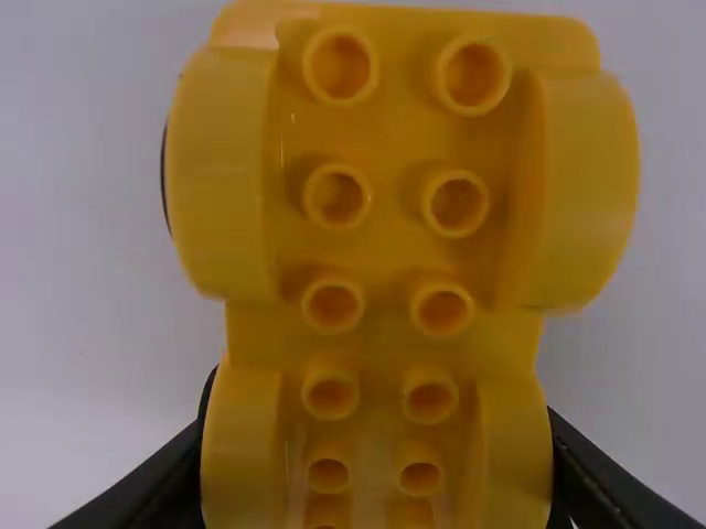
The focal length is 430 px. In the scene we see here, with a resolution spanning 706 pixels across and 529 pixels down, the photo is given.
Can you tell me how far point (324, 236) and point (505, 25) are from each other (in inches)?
1.56

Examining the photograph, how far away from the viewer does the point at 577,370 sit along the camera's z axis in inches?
4.12

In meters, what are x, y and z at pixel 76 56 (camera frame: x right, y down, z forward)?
(-0.063, -0.046, 0.093)

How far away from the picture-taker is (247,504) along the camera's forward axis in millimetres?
69

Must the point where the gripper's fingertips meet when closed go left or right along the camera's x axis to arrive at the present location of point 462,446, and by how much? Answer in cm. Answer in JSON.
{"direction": "right", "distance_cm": 1.8}

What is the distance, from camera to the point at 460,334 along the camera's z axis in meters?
0.07

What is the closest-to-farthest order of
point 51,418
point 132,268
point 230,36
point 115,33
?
point 230,36, point 115,33, point 132,268, point 51,418

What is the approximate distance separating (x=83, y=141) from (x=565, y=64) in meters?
0.10

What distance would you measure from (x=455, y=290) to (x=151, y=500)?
2.02 inches

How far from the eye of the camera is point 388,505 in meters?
0.08

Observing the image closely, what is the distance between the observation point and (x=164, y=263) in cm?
11.0

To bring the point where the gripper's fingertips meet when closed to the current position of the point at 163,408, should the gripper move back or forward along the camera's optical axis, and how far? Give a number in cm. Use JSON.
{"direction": "forward", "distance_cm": 3.5}

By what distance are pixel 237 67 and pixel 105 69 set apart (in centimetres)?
5.8

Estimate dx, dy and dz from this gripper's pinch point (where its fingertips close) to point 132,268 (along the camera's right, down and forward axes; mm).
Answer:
(-61, -34, 17)

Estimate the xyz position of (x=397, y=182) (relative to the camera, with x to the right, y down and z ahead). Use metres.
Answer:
(0.005, -0.013, 0.063)

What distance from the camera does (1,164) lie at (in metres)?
0.11

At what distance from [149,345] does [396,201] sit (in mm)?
93

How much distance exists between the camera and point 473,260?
0.07m

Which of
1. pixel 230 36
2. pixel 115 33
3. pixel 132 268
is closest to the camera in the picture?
pixel 230 36

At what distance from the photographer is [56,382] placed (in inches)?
5.23

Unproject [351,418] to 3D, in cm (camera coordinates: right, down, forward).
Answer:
(-0.2, 2.7, 7.6)

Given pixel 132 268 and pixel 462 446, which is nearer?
pixel 462 446

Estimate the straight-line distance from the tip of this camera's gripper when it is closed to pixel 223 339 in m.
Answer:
0.05

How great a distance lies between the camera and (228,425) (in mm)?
67

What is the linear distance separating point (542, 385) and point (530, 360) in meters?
0.04

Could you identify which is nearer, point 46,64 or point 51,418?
point 46,64

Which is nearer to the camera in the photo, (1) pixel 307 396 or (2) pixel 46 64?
(1) pixel 307 396
